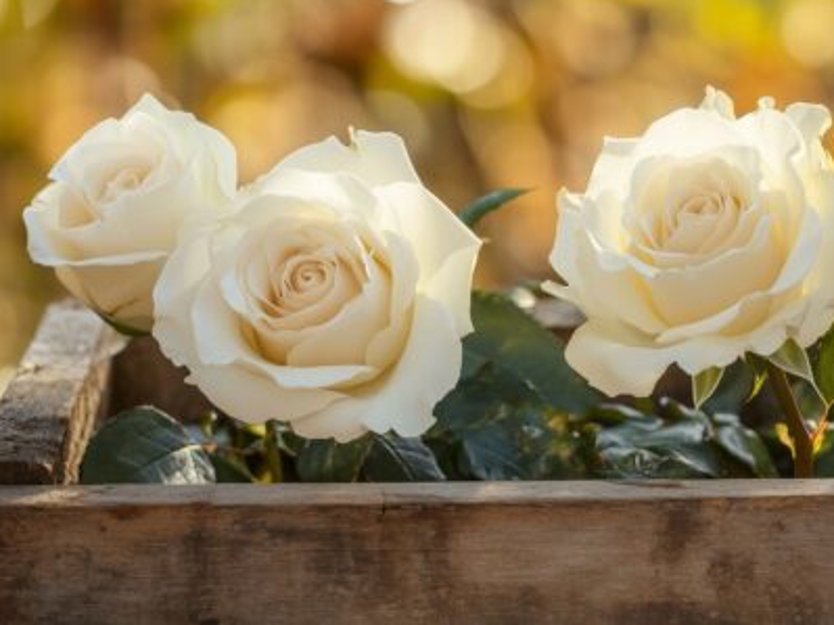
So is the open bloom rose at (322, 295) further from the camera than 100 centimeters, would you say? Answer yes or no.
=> no
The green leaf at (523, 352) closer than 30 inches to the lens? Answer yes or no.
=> no
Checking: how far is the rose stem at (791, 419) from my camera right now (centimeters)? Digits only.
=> 89.8
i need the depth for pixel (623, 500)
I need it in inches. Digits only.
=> 33.6
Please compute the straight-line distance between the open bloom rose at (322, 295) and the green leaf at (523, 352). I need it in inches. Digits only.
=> 4.0
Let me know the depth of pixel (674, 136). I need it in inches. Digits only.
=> 34.5
